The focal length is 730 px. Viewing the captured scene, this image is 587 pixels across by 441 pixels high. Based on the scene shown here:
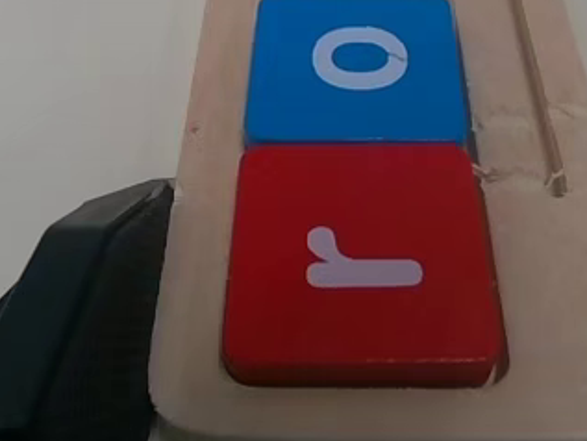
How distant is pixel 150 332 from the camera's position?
0.09m

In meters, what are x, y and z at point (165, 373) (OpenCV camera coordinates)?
(-0.014, 0.017, 0.086)

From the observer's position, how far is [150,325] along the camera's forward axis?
0.288 ft

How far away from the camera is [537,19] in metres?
0.12

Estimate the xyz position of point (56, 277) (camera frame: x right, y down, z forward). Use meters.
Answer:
(-0.023, 0.005, 0.074)

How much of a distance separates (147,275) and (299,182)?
22 millimetres

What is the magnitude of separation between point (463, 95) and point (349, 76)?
1.7cm

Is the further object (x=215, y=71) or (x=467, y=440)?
(x=215, y=71)

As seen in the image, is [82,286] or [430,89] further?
[430,89]

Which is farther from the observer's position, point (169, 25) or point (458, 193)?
point (169, 25)

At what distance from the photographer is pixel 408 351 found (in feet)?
0.27

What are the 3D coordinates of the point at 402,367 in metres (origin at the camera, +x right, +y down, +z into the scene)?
(0.012, 0.016, 0.081)

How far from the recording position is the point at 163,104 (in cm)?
12.7

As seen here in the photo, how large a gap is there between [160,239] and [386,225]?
28 millimetres

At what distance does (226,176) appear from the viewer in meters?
0.10

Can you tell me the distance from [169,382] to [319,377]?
0.055 ft

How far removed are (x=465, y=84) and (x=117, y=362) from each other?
6.5cm

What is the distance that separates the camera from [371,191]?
9.4 cm

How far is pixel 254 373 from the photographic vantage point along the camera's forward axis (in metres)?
0.08

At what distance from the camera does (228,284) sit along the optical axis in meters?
0.09

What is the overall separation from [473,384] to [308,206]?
0.03 m
